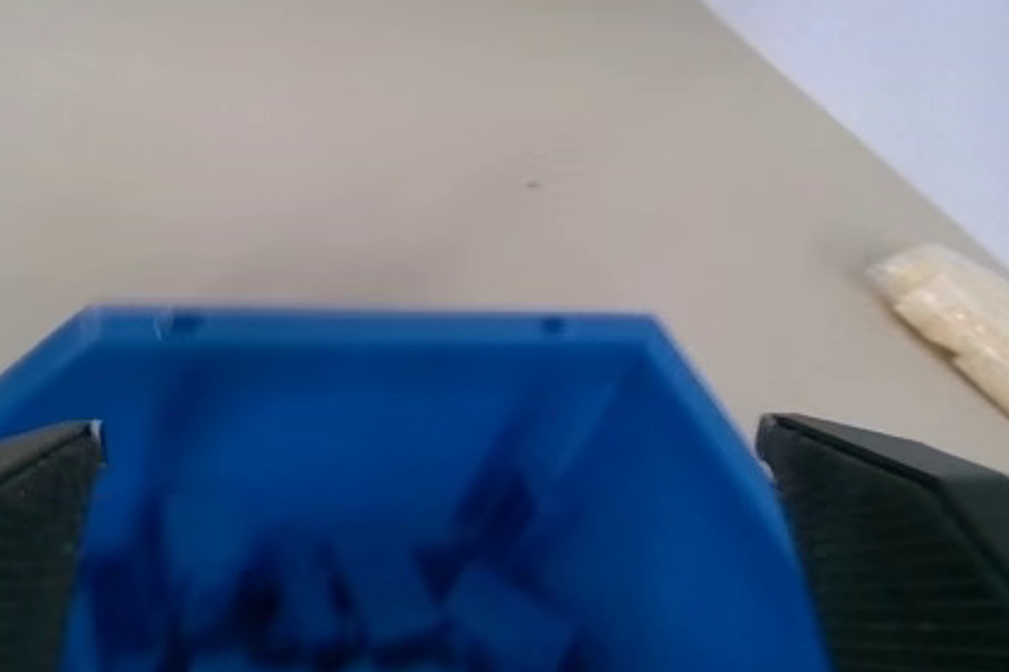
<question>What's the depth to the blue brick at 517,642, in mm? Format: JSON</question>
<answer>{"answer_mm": 222}</answer>
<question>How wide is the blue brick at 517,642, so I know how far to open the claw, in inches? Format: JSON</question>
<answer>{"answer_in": 1.2}</answer>
